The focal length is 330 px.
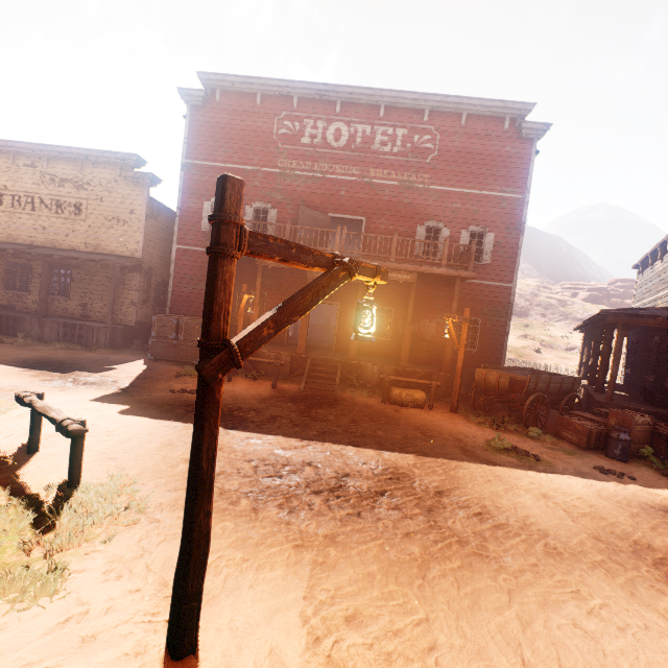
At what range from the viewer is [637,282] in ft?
56.7

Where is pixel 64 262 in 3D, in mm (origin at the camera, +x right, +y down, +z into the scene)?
(-11253, -2982, 13930)

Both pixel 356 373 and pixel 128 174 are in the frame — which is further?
pixel 128 174

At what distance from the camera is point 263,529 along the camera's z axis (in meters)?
3.89

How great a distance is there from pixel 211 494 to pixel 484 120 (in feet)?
60.0

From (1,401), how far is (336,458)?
689cm

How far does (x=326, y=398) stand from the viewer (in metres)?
10.6

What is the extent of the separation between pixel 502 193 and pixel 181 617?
691 inches

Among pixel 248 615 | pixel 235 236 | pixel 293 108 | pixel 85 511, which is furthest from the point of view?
pixel 293 108

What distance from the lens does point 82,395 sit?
7980 millimetres

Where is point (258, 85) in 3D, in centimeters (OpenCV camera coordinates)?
(-345, -1135, 1523)

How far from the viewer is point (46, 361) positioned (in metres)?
10.9

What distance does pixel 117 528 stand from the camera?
142 inches

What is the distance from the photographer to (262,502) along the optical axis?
174 inches

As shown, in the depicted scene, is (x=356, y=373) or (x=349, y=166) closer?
(x=356, y=373)

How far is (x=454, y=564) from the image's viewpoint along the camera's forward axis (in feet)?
12.1

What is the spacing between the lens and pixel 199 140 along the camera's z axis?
15664 mm

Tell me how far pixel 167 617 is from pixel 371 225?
49.2 feet

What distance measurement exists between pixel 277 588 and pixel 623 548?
457 cm

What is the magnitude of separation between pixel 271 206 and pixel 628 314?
14010 mm

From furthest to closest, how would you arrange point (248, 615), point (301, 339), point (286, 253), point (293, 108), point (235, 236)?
1. point (293, 108)
2. point (301, 339)
3. point (248, 615)
4. point (286, 253)
5. point (235, 236)

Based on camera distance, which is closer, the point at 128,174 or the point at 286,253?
the point at 286,253

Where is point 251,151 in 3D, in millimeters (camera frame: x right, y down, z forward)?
(-3866, -8486, 15562)
